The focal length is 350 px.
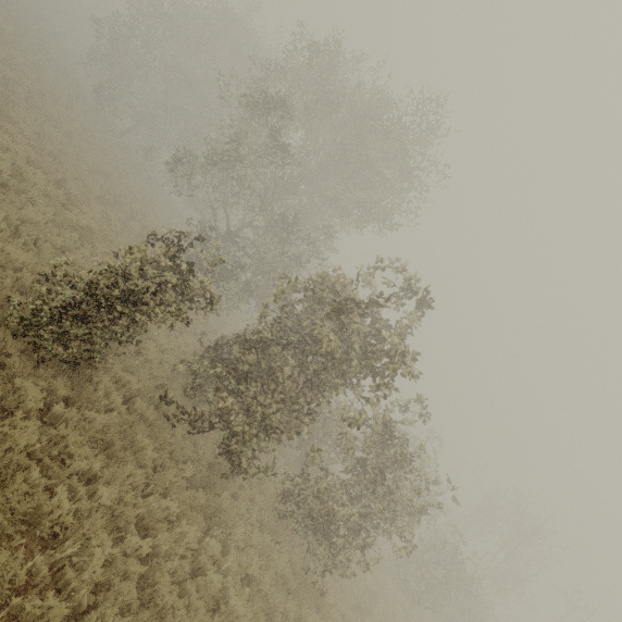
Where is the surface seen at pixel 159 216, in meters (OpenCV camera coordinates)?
(-12.01, -7.44, 27.30)

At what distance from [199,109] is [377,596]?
34290 millimetres

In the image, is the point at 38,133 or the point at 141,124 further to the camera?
the point at 141,124

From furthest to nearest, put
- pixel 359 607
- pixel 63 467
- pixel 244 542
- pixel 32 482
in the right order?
pixel 359 607
pixel 244 542
pixel 63 467
pixel 32 482

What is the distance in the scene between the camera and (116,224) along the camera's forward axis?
15628 mm

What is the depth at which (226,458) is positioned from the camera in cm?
946

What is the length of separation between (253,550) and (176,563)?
358cm

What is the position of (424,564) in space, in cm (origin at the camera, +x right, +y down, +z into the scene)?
(650, 1457, 2008)

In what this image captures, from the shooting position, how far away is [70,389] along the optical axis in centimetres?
686

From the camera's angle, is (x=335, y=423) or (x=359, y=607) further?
(x=335, y=423)

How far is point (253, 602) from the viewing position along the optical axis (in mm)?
7821

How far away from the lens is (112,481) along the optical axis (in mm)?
6522

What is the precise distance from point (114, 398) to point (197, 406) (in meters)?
4.23

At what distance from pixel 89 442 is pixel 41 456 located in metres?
0.89

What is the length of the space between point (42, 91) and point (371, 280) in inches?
819

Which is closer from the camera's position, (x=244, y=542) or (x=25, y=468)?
(x=25, y=468)

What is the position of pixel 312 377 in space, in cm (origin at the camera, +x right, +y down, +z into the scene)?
(3, 165, 859)

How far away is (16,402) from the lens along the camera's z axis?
230 inches

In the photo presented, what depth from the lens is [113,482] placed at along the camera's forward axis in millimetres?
6475

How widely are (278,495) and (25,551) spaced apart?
23.8ft

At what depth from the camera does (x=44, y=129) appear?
49.9 feet

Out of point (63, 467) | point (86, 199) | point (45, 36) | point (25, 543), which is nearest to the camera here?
point (25, 543)

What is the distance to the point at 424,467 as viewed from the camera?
469 inches
